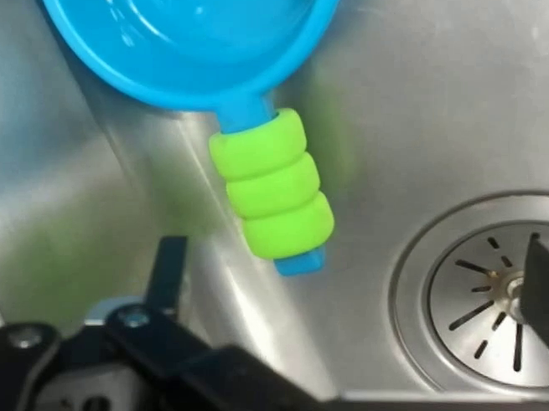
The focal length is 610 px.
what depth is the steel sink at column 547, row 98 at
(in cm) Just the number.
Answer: 24.2
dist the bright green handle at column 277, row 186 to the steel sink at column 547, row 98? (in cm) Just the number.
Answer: 11.1
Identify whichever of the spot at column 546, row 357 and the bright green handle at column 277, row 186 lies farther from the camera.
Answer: spot at column 546, row 357
